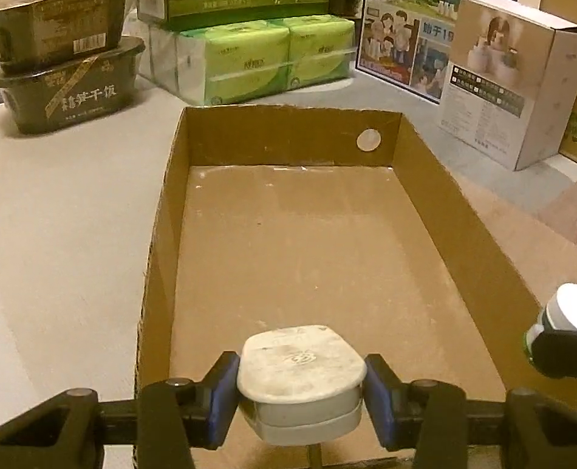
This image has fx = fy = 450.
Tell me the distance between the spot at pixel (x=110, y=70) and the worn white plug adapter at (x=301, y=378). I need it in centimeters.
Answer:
About 51.3 centimeters apart.
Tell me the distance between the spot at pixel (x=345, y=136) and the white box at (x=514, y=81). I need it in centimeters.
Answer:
About 21.5 centimeters apart.
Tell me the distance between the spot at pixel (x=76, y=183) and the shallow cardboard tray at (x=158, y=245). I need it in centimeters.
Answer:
About 21.6 centimeters apart.
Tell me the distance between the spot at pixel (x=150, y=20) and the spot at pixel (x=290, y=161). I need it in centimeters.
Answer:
About 31.9 centimeters apart.
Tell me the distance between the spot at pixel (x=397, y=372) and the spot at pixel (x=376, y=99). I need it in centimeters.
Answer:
About 46.5 centimeters apart.
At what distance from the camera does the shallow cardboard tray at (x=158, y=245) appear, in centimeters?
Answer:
The camera is 26.0 centimeters from the shallow cardboard tray at (x=158, y=245).
